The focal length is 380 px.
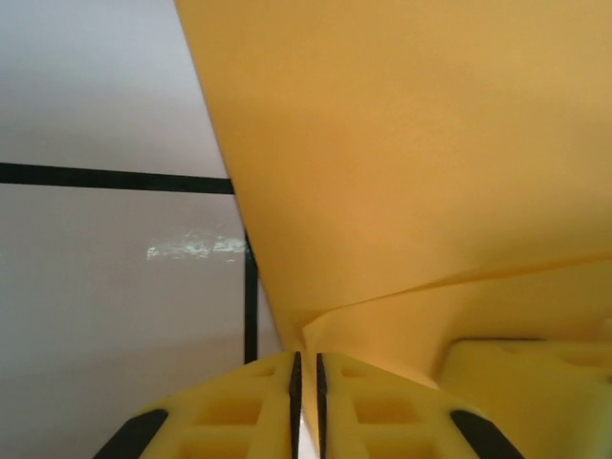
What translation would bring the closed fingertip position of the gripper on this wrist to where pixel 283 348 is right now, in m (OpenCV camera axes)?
(-0.007, -0.002, 0.009)

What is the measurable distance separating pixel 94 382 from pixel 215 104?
0.069 metres

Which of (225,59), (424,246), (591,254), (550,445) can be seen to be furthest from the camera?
(591,254)

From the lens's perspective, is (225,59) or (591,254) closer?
(225,59)

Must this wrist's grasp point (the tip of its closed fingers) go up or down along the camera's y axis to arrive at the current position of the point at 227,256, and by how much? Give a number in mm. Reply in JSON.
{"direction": "up", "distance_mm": 28}

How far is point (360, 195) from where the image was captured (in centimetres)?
10.7

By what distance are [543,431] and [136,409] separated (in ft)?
0.278

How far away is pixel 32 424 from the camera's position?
0.248 feet

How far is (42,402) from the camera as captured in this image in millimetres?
76

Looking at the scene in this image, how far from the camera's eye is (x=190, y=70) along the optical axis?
9.0cm

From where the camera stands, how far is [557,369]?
0.243ft

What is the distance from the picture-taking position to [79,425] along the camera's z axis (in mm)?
80

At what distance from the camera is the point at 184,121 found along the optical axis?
8.9 cm

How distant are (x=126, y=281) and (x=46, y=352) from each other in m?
0.020

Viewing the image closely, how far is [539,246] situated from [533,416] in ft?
0.255

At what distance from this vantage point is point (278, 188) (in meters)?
0.099

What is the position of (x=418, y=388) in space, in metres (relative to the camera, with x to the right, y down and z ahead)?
(0.022, 0.030, 0.071)

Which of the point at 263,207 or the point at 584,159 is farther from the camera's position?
the point at 584,159

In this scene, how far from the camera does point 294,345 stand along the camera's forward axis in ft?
0.342

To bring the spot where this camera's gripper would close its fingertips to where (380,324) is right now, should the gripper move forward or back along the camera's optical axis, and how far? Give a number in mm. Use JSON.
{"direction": "forward", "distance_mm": 19}

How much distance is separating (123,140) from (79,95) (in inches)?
0.47

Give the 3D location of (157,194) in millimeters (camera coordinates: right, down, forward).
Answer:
(-34, -9, 87)

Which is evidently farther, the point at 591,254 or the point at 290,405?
the point at 591,254

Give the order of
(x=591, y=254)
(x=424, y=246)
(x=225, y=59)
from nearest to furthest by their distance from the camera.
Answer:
(x=225, y=59)
(x=424, y=246)
(x=591, y=254)

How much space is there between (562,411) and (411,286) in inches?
2.04

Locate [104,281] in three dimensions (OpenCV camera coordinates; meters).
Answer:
(-0.043, 0.011, 0.081)

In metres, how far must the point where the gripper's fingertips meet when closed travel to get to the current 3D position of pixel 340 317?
0.020
